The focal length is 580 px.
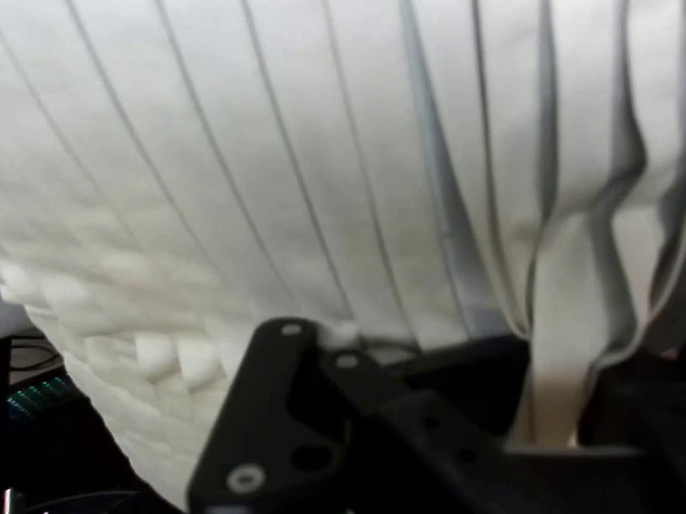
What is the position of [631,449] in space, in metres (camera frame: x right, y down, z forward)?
(0.046, 0.031, 0.089)

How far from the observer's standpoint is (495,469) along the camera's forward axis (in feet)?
0.26

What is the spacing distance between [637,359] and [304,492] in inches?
2.91

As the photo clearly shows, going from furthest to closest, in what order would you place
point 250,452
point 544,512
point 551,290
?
point 551,290 → point 250,452 → point 544,512

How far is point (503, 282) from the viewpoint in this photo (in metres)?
0.13

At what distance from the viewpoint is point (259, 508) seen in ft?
0.27

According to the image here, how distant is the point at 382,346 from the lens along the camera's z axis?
142 millimetres

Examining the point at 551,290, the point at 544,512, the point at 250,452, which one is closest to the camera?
the point at 544,512

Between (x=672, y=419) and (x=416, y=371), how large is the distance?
0.05 metres

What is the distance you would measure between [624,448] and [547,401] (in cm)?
1.4

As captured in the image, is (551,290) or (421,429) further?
(551,290)

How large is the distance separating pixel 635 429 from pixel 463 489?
0.112 feet

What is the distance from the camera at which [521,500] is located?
0.235ft

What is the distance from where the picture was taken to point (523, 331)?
0.429 ft

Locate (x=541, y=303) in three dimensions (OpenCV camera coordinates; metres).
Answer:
(0.043, 0.010, 0.123)

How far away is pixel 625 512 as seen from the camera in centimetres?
7.9

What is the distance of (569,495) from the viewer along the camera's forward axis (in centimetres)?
7.2

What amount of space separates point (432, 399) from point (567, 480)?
0.03 meters

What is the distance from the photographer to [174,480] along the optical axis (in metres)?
0.20

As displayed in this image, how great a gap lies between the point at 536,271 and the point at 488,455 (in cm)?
5.4

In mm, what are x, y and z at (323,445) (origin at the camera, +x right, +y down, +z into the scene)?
(-3, 30, 93)

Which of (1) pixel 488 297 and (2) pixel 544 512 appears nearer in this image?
(2) pixel 544 512
